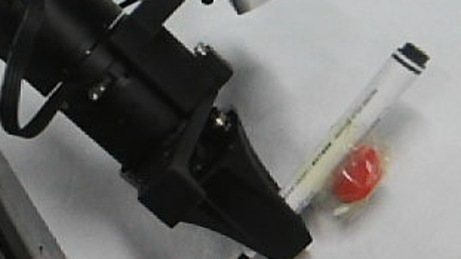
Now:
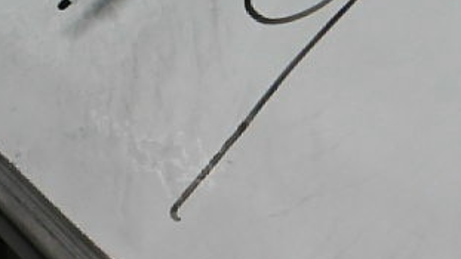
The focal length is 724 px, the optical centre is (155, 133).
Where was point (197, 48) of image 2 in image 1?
out of view
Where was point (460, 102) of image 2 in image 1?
out of view
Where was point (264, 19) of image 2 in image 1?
out of view
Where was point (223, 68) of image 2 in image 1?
out of view
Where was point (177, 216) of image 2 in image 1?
out of view
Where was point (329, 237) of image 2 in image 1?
out of view
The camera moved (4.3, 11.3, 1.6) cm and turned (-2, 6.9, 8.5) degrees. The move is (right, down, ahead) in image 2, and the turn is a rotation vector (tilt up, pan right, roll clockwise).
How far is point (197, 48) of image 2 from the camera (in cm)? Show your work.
Same point in image 1: out of view, so can't triangulate
Depth by eye ≈ 33.7 cm
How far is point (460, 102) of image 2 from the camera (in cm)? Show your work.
Same point in image 1: out of view, so can't triangulate
Depth by eye ≈ 26.9 cm
